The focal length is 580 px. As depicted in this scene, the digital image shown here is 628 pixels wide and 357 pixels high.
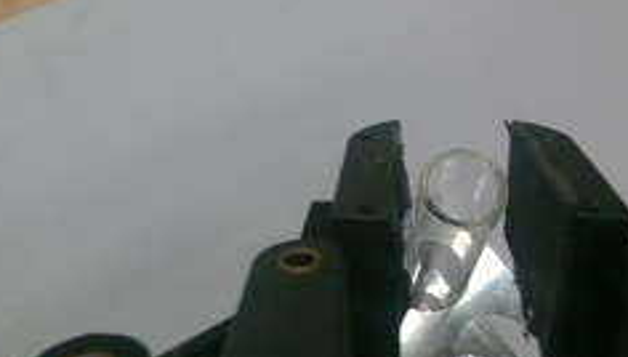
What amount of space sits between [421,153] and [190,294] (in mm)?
101

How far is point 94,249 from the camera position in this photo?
216mm

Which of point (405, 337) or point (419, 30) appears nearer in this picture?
point (405, 337)

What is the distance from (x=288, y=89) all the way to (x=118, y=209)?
0.083m

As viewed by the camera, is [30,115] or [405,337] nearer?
[405,337]

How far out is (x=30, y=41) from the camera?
0.276 m

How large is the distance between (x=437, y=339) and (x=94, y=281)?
0.465 ft

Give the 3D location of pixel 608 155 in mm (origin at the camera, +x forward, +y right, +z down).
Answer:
(223, 121, -9)

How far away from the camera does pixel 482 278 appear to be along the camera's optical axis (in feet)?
0.372

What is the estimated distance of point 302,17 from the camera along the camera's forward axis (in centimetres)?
27.5

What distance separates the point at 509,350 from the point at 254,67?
0.179 m

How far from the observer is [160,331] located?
7.80 inches

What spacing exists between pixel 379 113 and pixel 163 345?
12.0cm

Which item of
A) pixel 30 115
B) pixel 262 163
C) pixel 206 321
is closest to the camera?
pixel 206 321

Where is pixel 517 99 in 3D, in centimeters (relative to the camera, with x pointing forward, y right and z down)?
(24.1, 8.9, -3.4)

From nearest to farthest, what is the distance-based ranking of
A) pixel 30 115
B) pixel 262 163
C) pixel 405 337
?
1. pixel 405 337
2. pixel 262 163
3. pixel 30 115

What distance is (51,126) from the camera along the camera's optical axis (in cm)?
24.8

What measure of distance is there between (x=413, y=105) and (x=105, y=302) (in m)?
0.139

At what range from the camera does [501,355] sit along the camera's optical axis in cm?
11.4

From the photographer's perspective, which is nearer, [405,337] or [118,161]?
[405,337]

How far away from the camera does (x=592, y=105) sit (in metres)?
0.237

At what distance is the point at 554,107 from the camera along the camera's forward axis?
0.238 m

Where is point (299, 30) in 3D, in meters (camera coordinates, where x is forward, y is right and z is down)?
(0.270, -0.006, -0.069)
